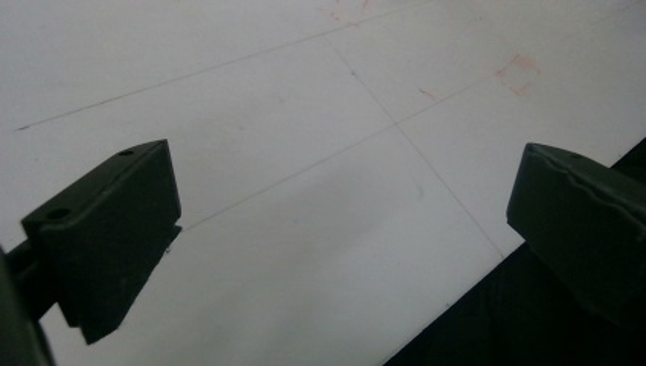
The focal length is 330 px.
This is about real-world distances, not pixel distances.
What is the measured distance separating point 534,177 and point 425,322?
0.116 m

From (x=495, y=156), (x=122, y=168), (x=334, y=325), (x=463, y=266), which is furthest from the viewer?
(x=495, y=156)

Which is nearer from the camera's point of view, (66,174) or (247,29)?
(66,174)

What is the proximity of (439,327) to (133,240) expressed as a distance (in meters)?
0.154

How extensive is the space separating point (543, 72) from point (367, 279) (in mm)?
248

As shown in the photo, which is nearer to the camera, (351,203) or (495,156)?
(351,203)

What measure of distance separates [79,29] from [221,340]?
20.8cm

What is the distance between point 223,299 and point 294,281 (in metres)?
0.035

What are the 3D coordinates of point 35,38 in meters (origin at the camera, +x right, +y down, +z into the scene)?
(-0.171, -0.086, 0.196)

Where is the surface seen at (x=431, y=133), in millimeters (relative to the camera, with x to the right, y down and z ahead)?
(76, -34, 227)

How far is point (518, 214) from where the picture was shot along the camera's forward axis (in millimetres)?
84

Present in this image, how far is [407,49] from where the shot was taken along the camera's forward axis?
0.853 feet

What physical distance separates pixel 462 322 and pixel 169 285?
0.484 ft

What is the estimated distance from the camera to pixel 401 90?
0.782 ft

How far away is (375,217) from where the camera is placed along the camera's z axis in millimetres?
189

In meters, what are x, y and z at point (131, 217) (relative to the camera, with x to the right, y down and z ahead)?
(-0.040, 0.007, 0.069)

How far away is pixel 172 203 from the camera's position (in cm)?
8.6

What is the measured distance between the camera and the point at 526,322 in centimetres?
17.9

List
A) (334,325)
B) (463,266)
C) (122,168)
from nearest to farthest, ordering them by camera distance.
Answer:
(122,168) < (334,325) < (463,266)

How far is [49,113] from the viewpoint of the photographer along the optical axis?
17.7 centimetres

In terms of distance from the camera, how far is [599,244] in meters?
0.062

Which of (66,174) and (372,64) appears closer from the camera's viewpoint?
(66,174)

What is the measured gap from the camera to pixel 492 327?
0.572 feet
